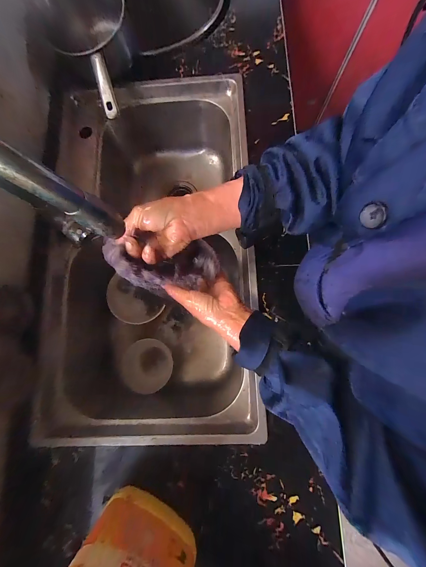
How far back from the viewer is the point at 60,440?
1.251ft

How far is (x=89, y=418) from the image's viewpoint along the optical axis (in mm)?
411

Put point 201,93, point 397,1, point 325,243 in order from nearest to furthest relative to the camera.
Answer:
point 325,243 < point 201,93 < point 397,1

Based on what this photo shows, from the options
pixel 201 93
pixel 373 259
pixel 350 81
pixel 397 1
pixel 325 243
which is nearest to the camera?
pixel 373 259

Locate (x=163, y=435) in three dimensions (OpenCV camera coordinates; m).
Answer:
(-0.084, 0.261, 0.372)

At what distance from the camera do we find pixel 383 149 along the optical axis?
0.169m

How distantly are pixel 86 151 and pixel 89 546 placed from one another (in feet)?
2.357

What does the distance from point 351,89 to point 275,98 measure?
987mm

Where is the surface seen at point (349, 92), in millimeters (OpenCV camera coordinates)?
(709, -988, 1121)

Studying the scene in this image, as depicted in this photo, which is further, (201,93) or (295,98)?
(295,98)

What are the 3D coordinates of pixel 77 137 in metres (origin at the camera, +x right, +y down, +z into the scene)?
(-0.331, -0.358, 0.529)

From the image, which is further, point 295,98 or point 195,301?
point 295,98

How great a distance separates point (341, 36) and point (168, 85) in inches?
36.94

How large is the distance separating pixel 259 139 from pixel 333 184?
31.1cm

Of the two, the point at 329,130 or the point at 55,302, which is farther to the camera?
the point at 55,302

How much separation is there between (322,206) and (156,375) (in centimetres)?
51.0

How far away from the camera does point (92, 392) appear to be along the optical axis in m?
0.464

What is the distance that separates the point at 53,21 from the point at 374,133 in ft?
2.753

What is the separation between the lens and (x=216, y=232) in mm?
308

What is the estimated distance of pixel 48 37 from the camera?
0.563m

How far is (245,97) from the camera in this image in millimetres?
514

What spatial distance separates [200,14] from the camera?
88.2 cm

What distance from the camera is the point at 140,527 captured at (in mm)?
297
